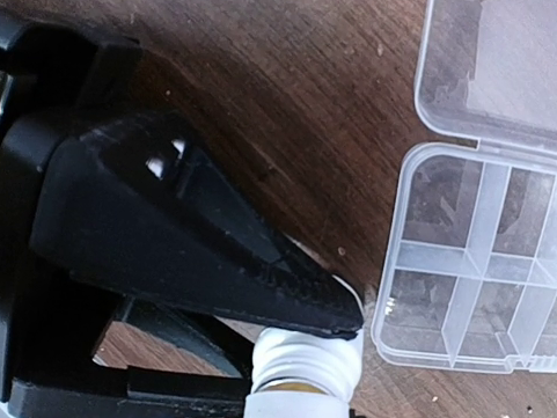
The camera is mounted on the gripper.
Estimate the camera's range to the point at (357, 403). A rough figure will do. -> Close to 14 cm.
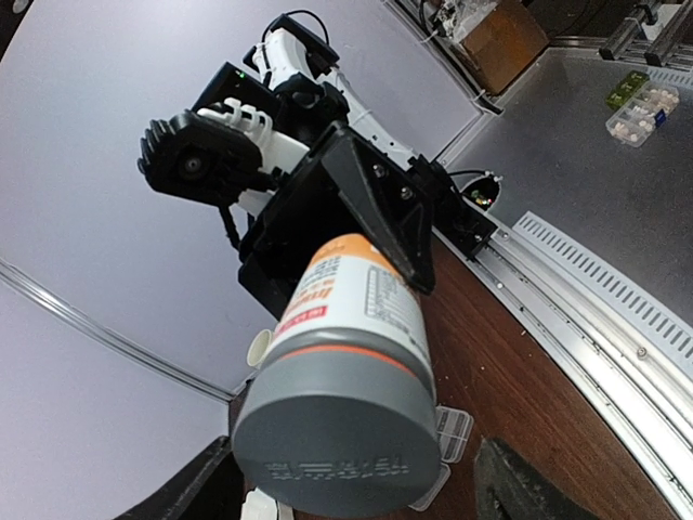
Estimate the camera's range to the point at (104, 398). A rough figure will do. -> Close to 68 cm.
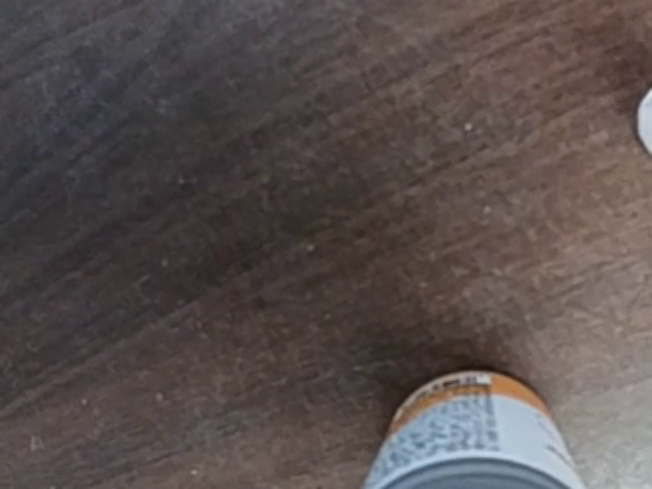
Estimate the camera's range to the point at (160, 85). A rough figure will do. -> Close to 21 cm.
